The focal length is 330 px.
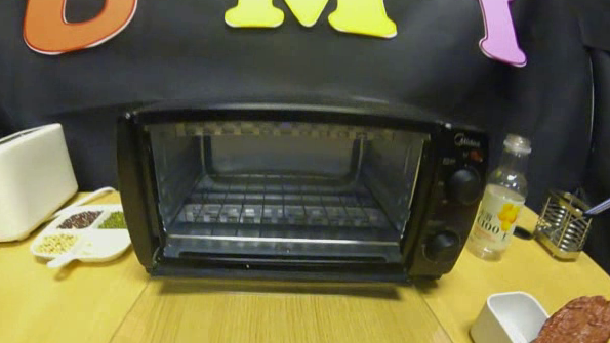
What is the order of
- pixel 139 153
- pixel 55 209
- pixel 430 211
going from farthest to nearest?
1. pixel 55 209
2. pixel 430 211
3. pixel 139 153

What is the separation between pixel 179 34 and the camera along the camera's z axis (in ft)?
1.73

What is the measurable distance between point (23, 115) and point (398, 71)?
0.75 m

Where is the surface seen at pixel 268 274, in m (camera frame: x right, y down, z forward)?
(-0.033, 0.109, 0.288)

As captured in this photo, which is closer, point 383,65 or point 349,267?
point 349,267

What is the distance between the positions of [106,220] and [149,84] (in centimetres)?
30.2

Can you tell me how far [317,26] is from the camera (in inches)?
22.22

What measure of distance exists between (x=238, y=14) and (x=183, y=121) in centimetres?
41.4

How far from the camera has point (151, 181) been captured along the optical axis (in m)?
0.27

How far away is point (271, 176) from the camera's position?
47.5cm

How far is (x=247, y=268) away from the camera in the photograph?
0.949 ft

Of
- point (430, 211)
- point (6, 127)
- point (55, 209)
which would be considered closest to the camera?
point (430, 211)

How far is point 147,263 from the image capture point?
278 millimetres

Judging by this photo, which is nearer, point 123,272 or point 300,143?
point 123,272

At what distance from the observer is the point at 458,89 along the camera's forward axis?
63.0 centimetres

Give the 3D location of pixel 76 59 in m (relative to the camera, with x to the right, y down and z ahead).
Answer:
(-0.413, -0.280, 0.489)

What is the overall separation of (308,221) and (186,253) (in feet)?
0.45

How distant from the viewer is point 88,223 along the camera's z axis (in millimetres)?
373

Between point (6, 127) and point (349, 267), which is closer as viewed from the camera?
point (349, 267)

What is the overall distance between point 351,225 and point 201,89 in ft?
1.28

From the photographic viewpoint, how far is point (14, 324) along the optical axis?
0.616 ft

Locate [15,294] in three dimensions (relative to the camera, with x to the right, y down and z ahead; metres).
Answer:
(-0.315, 0.132, 0.228)

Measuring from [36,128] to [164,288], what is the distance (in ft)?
1.47
